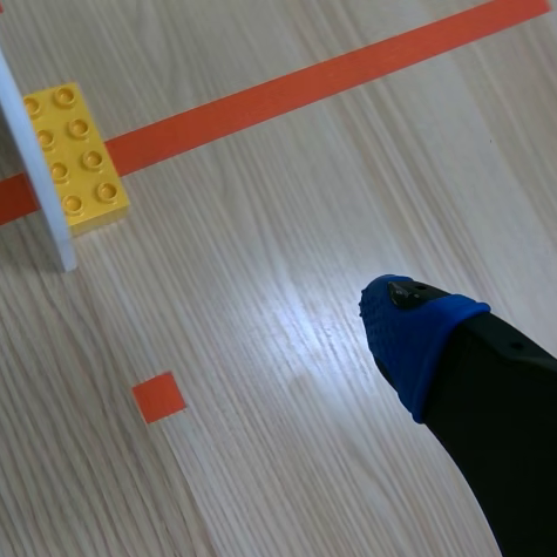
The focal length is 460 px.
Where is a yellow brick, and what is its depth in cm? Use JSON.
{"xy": [79, 154], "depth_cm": 20.5}
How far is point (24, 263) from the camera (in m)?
0.217
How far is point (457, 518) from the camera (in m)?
0.235
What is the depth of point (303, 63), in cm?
25.7
